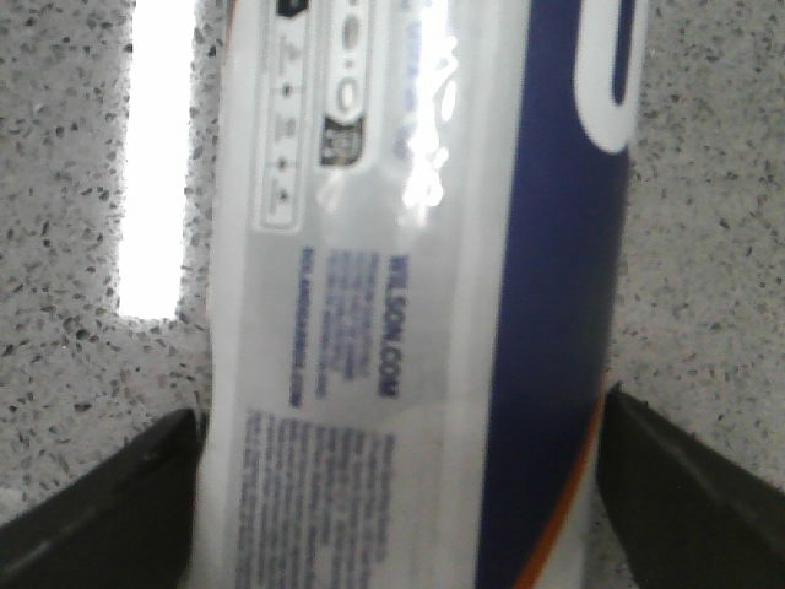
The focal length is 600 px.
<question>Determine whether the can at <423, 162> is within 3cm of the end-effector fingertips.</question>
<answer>No</answer>
